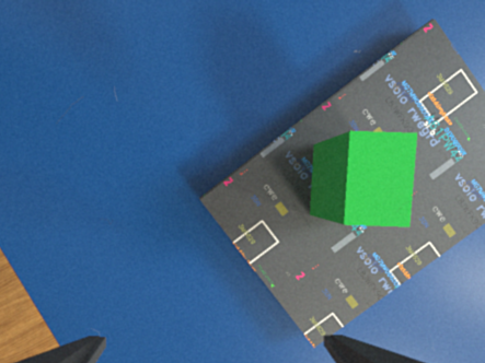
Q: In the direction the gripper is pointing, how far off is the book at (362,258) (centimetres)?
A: 7.9
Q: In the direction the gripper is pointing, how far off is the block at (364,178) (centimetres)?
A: 3.0
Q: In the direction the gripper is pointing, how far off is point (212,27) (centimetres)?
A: 9.3
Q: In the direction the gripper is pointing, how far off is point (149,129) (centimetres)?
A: 9.2
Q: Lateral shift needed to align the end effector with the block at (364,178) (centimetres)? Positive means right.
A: 6.8
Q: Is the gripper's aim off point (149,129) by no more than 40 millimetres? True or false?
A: false
